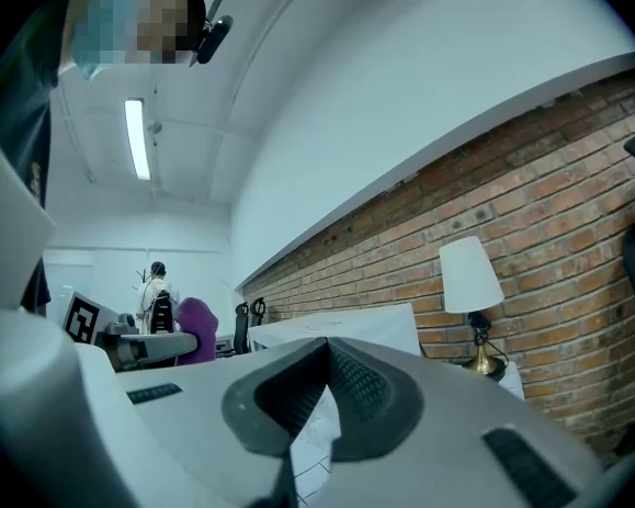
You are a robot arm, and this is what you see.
<question>Is the surface at column 356, row 116 further away from the camera than the surface at column 195, row 288? Reply YES or NO.</question>
<answer>NO</answer>
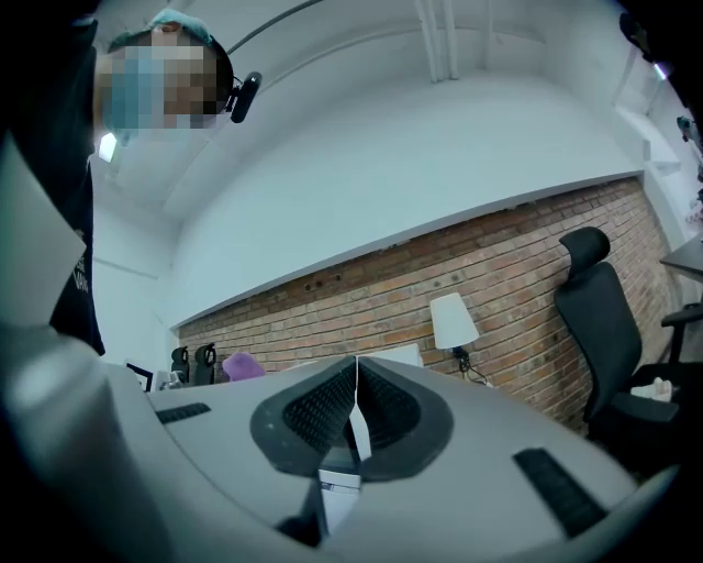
<question>Is the surface at column 482, row 340 further away from the camera than the surface at column 305, row 138? Reply YES or NO.</question>
<answer>NO</answer>
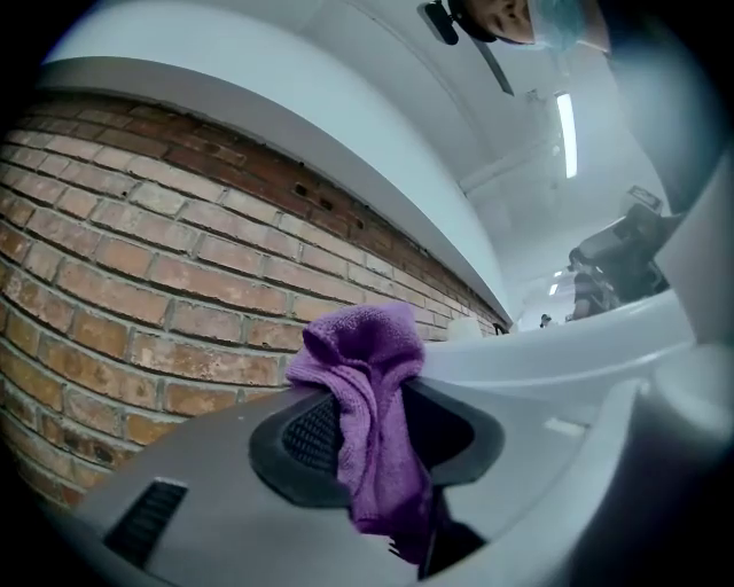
<question>Is the surface at column 367, row 289 further away from the camera than the surface at column 427, row 251? Reply YES or NO.</question>
<answer>NO</answer>
